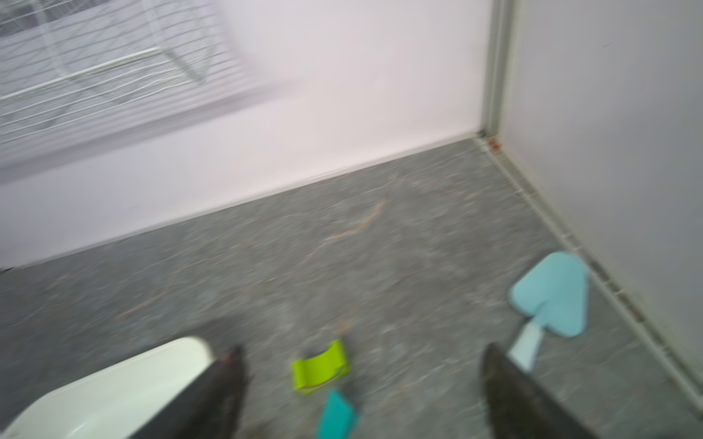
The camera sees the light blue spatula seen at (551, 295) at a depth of 12.3 inches.
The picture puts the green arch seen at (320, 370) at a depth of 12.7 inches.
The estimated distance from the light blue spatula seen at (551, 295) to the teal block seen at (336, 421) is 10.8 inches.
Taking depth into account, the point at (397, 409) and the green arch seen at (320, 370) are 3.7 inches apart.
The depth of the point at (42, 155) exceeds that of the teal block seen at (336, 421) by 8.7 inches.
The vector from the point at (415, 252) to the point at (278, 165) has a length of 12.6 inches.
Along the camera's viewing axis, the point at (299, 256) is 18.1 inches out.
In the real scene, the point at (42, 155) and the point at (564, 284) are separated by 33.3 inches, point to point.
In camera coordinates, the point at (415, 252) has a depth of 16.1 inches.
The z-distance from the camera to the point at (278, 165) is 21.7 inches.
